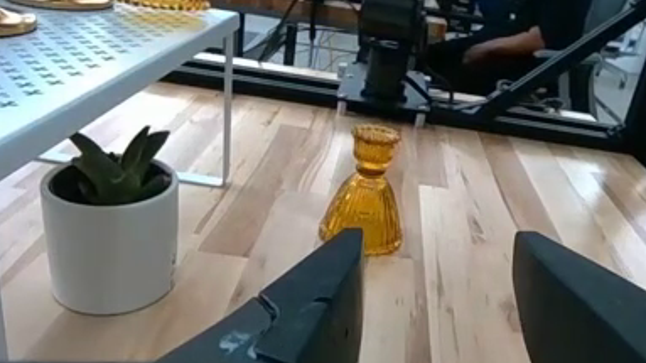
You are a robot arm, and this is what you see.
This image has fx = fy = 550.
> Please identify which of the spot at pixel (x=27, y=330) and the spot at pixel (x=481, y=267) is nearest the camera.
the spot at pixel (x=27, y=330)
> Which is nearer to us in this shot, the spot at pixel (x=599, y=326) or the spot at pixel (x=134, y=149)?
the spot at pixel (x=599, y=326)
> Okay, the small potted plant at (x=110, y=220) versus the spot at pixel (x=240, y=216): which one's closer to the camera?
the small potted plant at (x=110, y=220)
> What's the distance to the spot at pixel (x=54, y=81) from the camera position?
26.4 centimetres
